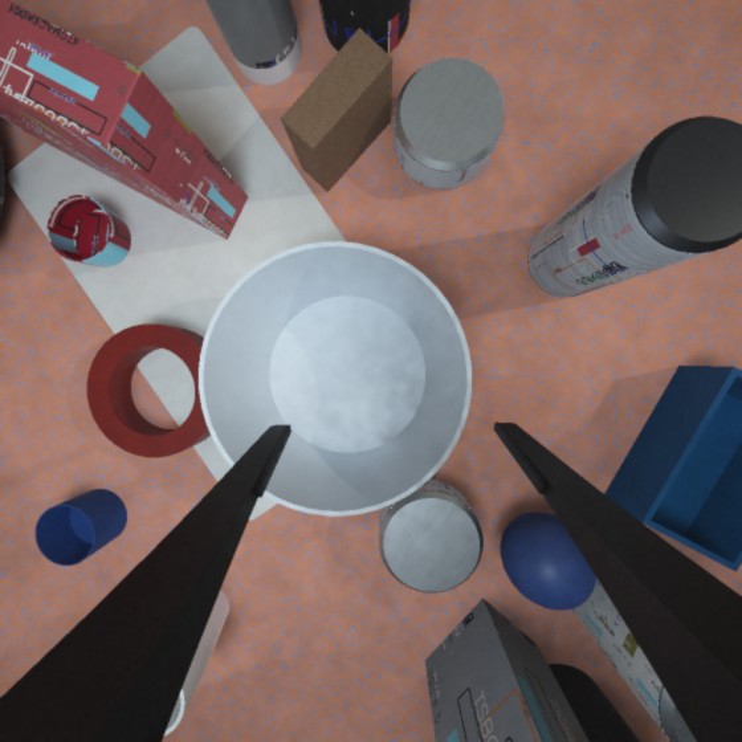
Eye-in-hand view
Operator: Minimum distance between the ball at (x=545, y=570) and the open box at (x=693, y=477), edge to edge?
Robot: About 0.041 meters.
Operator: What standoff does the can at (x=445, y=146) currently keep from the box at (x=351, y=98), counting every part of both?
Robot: About 0.006 meters.
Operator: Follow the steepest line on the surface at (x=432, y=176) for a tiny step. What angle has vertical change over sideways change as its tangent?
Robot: About 90°.
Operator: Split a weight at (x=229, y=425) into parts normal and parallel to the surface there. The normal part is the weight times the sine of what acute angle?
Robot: About 11°.
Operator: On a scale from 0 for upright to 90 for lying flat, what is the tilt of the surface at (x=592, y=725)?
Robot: About 4°.
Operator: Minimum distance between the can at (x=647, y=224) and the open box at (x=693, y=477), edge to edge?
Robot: About 0.101 meters.
